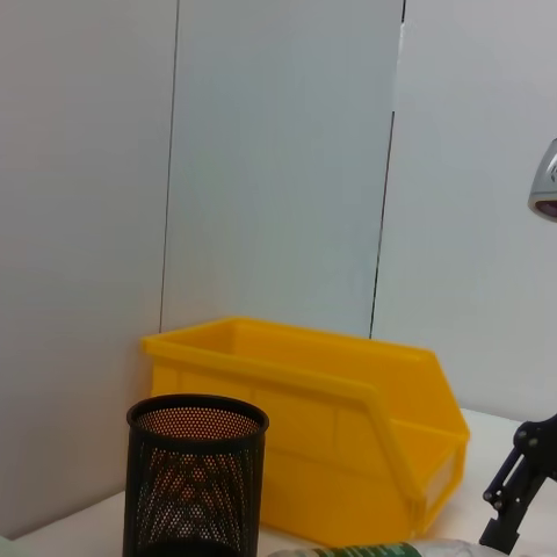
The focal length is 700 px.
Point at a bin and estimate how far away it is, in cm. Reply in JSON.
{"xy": [342, 431], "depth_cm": 45.6}
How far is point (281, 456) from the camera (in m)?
0.48
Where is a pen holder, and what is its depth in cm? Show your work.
Position in the image: (194, 476)
Edges: (126, 474), (262, 478)
Apparent span = sqrt((262 - 126)^2 + (478 - 474)^2) = 136 px
Physical span ≈ 7.7 cm
Depth = focal length * physical span / apparent span = 700 * 7.7 / 136 = 39.6 cm
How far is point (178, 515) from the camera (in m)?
0.39
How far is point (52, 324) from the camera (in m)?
0.47
